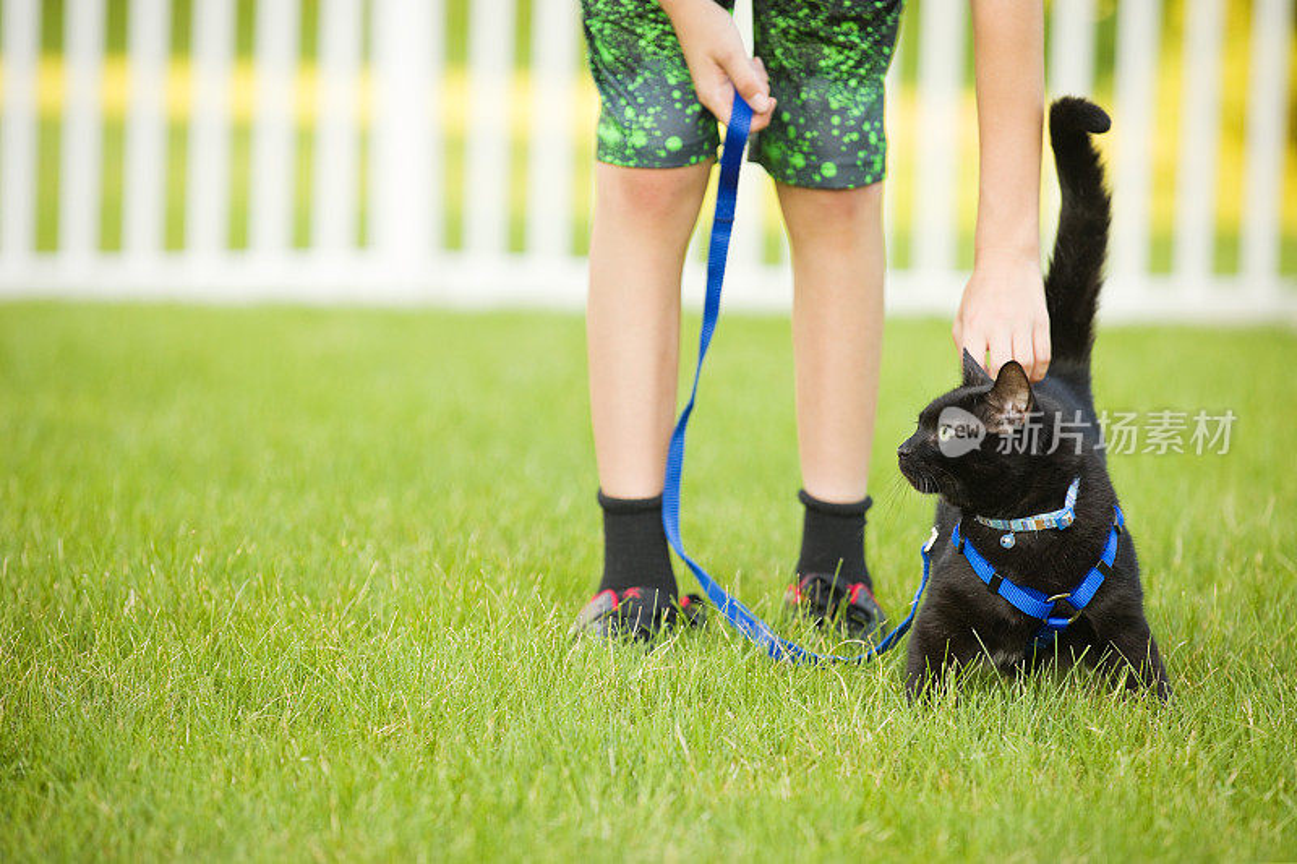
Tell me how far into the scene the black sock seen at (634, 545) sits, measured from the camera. It's roughly 1.75m from the lens.
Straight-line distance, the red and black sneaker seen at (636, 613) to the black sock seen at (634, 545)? Looks like 0.07m.
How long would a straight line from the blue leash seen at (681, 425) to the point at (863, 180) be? approx 0.27m
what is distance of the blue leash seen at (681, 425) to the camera Around 1.71m.
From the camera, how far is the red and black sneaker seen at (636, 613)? Maybe 1.72m.
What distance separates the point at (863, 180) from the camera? The depth is 1.70m.
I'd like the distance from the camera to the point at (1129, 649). The depth is 1.56m.
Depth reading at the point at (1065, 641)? 1.59m.
